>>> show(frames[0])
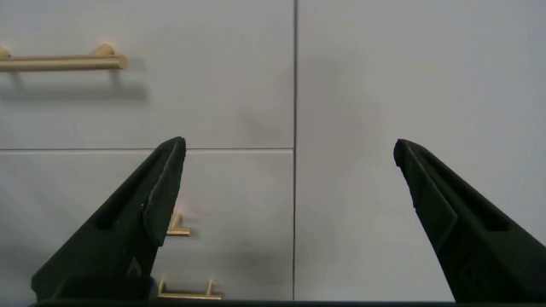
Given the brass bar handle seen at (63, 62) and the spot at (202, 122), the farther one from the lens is the spot at (202, 122).
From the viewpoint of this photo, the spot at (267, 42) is 22 centimeters away.
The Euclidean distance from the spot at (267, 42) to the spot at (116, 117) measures 16 centimeters.
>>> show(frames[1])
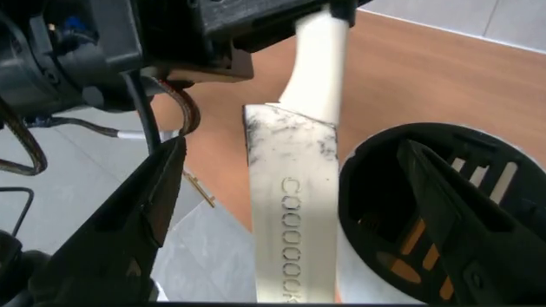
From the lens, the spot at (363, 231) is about 21 centimeters away.
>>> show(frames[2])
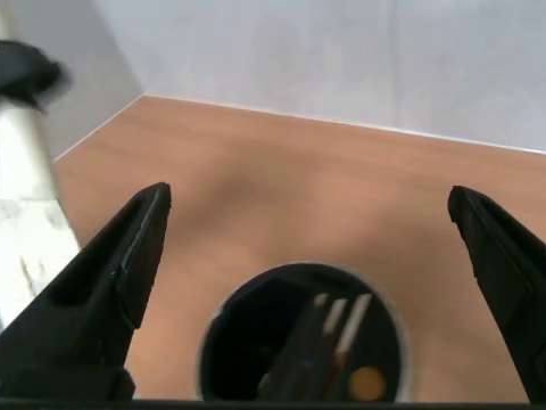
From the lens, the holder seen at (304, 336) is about 27 centimeters away.
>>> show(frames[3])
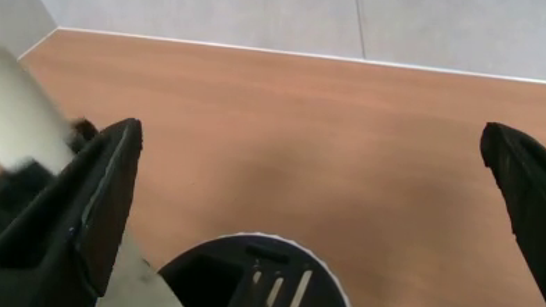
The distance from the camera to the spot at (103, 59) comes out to 94 centimeters.
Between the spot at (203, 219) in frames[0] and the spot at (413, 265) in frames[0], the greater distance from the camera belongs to the spot at (413, 265) in frames[0].
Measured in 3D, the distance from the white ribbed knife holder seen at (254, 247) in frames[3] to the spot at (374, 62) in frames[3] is 48 centimeters.
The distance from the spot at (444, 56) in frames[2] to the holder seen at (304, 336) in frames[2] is 48 centimeters.
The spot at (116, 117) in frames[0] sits 26 centimeters from the camera.
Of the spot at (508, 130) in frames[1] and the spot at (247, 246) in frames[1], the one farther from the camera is the spot at (247, 246) in frames[1].
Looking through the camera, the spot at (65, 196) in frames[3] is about 9 centimeters away.
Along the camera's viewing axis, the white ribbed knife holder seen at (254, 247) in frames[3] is 29 centimeters out.
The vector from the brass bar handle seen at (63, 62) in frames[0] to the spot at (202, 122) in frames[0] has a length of 11 centimeters.
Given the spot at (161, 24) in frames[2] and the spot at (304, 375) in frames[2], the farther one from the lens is the spot at (161, 24) in frames[2].
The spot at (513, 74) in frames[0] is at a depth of 23 centimeters.
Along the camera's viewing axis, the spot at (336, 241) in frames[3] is 52 centimeters out.
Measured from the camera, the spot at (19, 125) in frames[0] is 27 centimeters away.
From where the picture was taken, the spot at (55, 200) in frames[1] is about 104 centimeters away.
